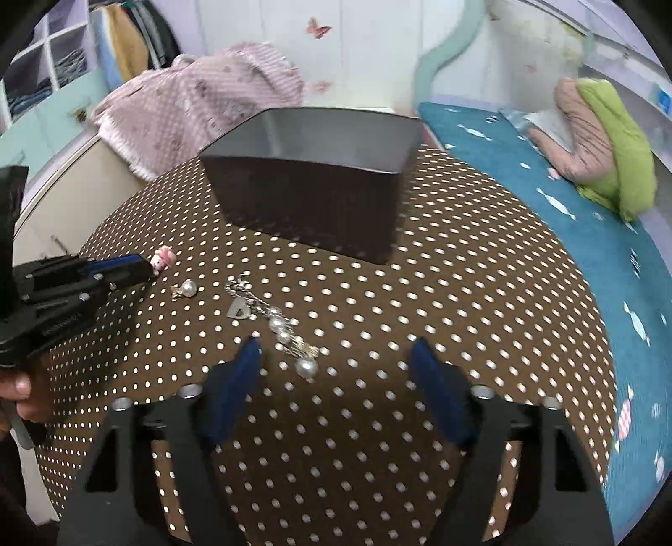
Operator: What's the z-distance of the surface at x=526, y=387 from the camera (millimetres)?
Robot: 108 millimetres, roughly.
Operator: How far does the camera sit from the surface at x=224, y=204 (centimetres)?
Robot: It's roughly 18.6 centimetres from the lens.
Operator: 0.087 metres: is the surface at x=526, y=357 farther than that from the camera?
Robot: Yes.
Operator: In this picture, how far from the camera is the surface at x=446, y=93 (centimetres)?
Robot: Looks like 107.5 centimetres.
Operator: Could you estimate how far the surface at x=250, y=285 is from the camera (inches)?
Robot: That's 6.5 inches.
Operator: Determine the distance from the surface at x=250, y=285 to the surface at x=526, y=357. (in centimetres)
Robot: That's roughly 18.2 centimetres.
